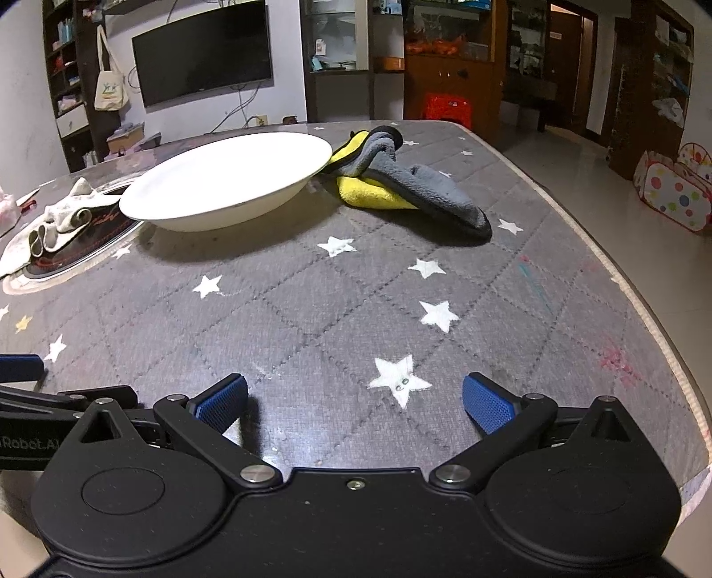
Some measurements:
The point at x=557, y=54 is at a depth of 114.5 in.
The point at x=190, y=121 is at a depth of 79.9 in.
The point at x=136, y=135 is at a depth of 73.8 in.
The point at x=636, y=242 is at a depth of 59.6 in.
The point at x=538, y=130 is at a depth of 132.1 in.
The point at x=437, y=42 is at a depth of 70.8 in.
